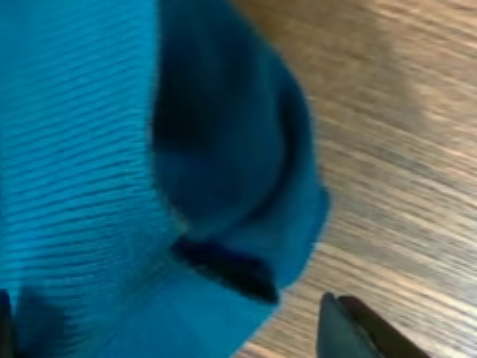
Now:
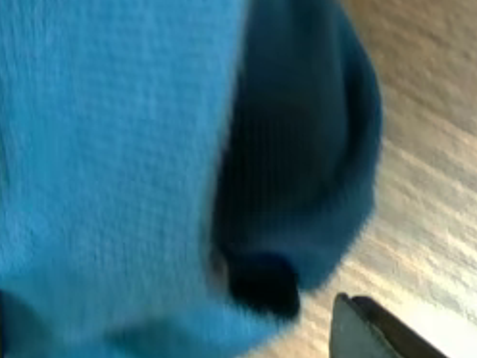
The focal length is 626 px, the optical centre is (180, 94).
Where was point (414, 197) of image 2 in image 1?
[368, 186]
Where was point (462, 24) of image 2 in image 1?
[377, 42]
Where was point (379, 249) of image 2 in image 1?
[351, 235]
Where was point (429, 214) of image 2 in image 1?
[385, 200]
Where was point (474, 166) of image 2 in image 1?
[411, 155]
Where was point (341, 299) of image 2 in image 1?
on the gripper
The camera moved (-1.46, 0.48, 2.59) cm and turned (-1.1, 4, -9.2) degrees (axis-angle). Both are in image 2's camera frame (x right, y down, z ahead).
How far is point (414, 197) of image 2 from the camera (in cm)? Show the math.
Same point in image 1: (368, 186)
Lens distortion: small
Corrected for the turn = (368, 186) rotated by (1.1, -4, 9.2) degrees = (305, 197)
Shift in x = 305 - 414 = -109 px
Pixels from centre = 305 - 180 = 125 px
Depth = (focal length * move right - pixels from centre * move ahead) / shift = (626 * (-1.46) - 125 * 2.59) / (-109) = (-913.96 - 323.75) / (-109) = -1237.71 / (-109) = 11.4 cm
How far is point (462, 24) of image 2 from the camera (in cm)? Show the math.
Same point in image 1: (377, 42)
Lens distortion: small
Corrected for the turn = (377, 42) rotated by (1.1, -4, 9.2) degrees = (337, 59)
Shift in x = 337 - 462 = -125 px
Pixels from centre = 337 - 180 = 157 px
Depth = (focal length * move right - pixels from centre * move ahead) / shift = (626 * (-1.46) - 157 * 2.59) / (-125) = (-913.96 - 406.63) / (-125) = -1320.59 / (-125) = 10.6 cm
